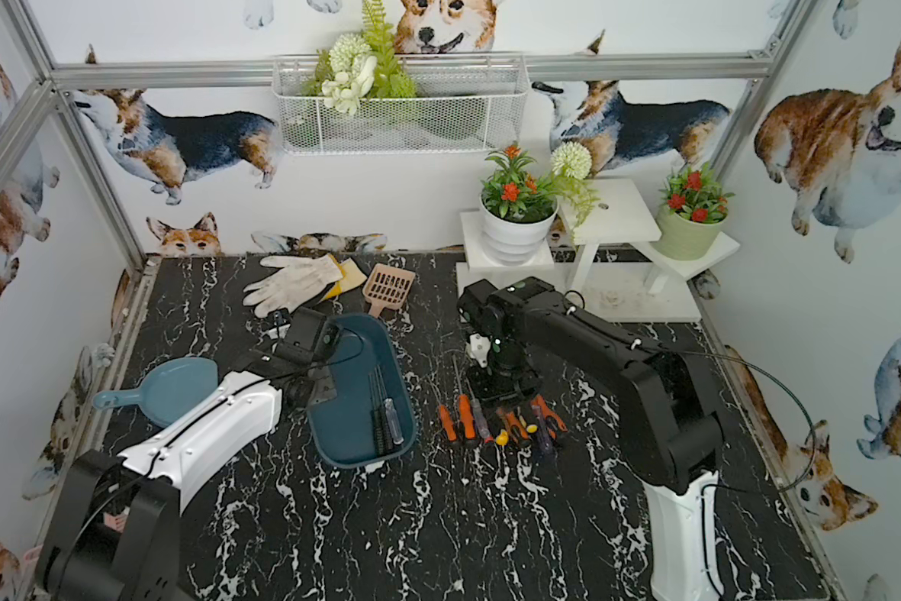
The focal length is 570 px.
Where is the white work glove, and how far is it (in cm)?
(300, 276), 117.6 cm
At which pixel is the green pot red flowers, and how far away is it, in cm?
(693, 217), 93.9 cm
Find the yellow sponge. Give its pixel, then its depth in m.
(350, 274), 1.192 m
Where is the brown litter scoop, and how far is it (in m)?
(390, 288), 1.182 m
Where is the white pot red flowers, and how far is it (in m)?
(518, 208), 0.889 m
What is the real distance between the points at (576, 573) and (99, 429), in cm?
81.7
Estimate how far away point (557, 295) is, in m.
0.723
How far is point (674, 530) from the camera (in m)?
0.600
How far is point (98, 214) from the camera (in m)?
1.131
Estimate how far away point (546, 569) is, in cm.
83.4
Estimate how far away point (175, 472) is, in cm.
47.4
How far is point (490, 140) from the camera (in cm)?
92.2
